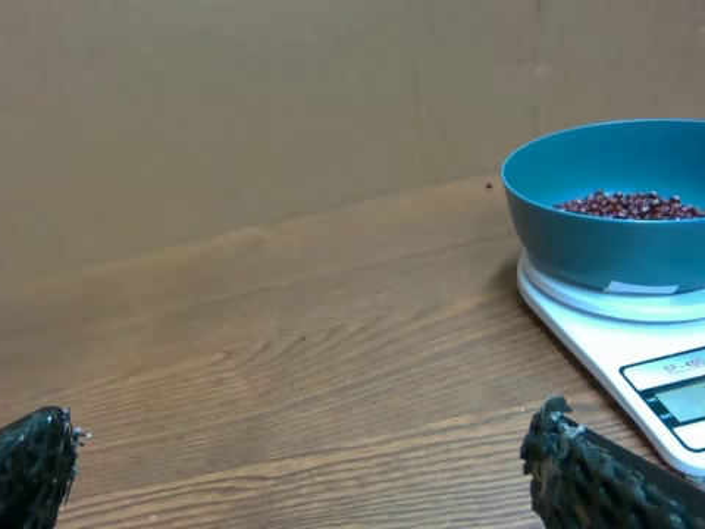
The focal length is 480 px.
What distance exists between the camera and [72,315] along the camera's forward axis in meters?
0.490

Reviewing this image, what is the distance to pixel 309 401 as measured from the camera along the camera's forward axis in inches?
12.98

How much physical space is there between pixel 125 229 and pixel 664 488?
0.620 metres

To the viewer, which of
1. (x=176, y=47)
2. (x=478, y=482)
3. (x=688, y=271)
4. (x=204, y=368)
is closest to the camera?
(x=478, y=482)

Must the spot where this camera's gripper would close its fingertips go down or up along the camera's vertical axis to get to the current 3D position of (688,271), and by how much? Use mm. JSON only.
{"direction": "up", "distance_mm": 30}

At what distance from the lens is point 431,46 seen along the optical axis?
549 millimetres

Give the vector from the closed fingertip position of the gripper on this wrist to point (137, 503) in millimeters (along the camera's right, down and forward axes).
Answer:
(-121, 112, 183)

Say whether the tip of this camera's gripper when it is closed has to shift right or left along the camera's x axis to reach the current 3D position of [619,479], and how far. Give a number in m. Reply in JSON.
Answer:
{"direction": "right", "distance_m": 0.050}

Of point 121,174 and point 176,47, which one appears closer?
point 176,47

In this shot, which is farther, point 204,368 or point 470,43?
point 470,43

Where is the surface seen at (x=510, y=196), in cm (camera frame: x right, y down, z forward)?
(10.5, -4.6, 33.1)

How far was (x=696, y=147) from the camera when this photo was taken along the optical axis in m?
0.368

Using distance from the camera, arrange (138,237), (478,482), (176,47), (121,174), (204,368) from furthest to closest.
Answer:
(138,237), (121,174), (176,47), (204,368), (478,482)

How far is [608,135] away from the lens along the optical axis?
0.396m

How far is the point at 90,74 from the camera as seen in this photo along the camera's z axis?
0.497 meters

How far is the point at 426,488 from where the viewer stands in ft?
0.860

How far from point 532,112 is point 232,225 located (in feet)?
1.306

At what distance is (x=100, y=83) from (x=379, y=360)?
0.430 m

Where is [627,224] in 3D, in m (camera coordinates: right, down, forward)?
(0.147, -0.022, 0.270)

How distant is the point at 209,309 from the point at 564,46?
49.9 centimetres

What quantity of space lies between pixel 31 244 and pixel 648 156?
66.9 cm

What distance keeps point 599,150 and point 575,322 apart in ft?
0.524

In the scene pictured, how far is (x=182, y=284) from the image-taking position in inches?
19.92

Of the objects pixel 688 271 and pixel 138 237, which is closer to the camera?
pixel 688 271

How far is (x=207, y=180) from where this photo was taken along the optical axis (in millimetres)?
575

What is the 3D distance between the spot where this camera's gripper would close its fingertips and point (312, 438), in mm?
222

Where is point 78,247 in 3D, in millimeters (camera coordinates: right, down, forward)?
(-355, -22, 585)
